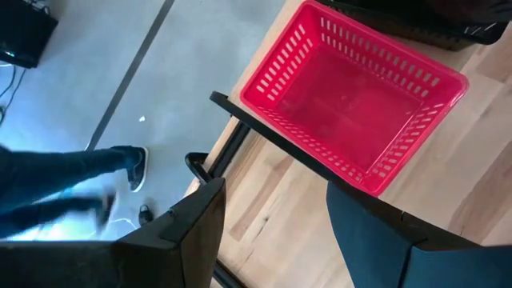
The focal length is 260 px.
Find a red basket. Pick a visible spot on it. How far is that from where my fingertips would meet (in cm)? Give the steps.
Where the fingertips would meet: at (281, 191), depth ≈ 11.0 cm
Red basket: at (353, 94), depth ≈ 26.9 cm
Ahead = object depth - fingertip depth = 26.9 - 11.0 = 15.9 cm
Right of the fingertips ≈ 8.9 cm
Down from the fingertips ≈ -7.3 cm
Distance = sqrt(ahead^2 + right^2 + down^2) = sqrt(15.9^2 + 8.9^2 + (-7.3)^2) = 19.6 cm
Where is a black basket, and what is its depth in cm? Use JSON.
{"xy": [402, 18], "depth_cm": 23.8}
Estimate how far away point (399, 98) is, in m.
0.25
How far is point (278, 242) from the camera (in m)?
0.43
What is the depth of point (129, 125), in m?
1.74
